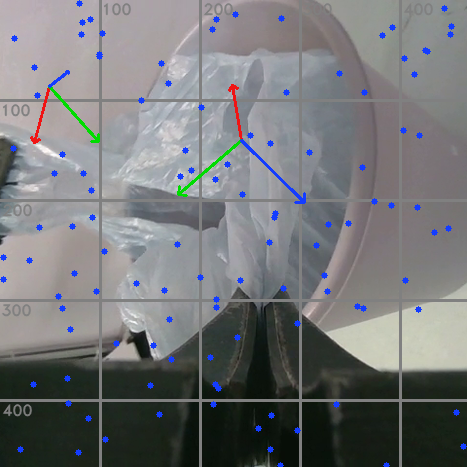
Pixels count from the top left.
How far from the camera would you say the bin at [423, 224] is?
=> around 10.6 inches
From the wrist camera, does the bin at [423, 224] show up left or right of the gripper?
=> right
